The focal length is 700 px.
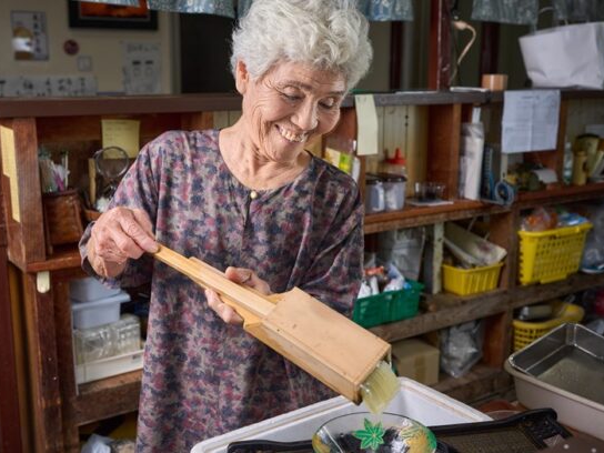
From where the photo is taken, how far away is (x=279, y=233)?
5.05ft

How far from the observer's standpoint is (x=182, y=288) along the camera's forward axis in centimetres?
156

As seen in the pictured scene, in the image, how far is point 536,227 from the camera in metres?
3.33

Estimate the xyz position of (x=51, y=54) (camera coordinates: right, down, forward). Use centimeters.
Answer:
(-180, -123, 506)

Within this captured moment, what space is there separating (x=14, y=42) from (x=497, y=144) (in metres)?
3.50

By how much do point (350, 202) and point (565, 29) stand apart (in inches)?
83.9

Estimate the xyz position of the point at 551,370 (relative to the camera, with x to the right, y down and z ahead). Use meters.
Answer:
(0.73, 0.42, 2.05)

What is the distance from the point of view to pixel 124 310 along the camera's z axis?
2.65m

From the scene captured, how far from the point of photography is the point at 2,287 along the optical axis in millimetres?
2277

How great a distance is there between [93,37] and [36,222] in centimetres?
346

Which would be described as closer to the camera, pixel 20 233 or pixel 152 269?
pixel 152 269

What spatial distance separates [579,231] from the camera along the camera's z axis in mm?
3413

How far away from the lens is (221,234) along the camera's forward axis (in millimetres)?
1519

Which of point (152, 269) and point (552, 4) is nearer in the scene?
point (152, 269)

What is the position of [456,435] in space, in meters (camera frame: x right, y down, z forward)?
(0.28, 0.37, 1.24)

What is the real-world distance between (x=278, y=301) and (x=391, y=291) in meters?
1.77

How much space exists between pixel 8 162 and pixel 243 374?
1.06 m

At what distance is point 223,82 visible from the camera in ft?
20.6

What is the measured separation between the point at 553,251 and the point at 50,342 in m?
2.33

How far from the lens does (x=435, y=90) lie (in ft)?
9.84

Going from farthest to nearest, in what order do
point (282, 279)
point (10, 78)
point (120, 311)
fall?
point (10, 78), point (120, 311), point (282, 279)

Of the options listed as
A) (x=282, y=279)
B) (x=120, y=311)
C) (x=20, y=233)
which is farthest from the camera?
(x=120, y=311)

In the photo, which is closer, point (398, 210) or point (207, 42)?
point (398, 210)
